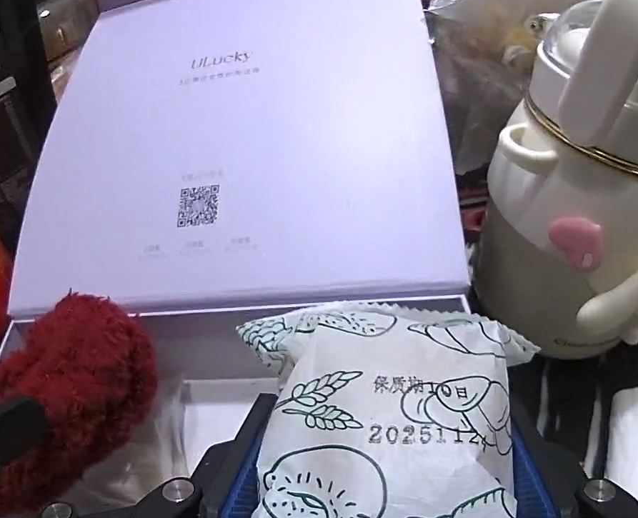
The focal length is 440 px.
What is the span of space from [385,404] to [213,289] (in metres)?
0.11

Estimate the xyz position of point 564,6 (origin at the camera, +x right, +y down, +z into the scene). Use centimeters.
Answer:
(13.0, -14.7, 18.9)

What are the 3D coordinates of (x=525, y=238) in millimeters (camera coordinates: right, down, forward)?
(79, -8, 156)

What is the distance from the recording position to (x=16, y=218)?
0.928 feet

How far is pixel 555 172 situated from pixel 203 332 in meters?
0.15

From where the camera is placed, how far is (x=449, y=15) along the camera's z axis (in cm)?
21.3

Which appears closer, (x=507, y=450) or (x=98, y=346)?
(x=507, y=450)

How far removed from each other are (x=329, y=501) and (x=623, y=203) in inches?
5.14

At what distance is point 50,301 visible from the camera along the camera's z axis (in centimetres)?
18.5

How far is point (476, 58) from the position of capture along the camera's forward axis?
0.24 meters

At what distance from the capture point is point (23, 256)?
196 mm

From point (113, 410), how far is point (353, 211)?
0.12 m

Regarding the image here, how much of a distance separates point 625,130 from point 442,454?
0.11 m

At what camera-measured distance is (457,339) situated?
0.10 meters

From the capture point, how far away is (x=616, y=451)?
0.473 feet

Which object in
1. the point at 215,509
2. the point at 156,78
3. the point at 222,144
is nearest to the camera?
the point at 215,509

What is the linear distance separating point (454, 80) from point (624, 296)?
18.9cm

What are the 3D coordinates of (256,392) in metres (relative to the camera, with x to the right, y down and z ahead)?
(-0.031, 0.063, 0.204)

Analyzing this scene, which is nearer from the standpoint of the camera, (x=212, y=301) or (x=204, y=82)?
(x=212, y=301)

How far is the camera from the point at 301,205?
0.606 ft

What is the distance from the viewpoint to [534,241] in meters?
0.15

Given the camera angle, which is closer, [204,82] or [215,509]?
[215,509]

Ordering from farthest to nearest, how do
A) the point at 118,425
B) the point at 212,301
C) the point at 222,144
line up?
the point at 222,144 > the point at 212,301 > the point at 118,425
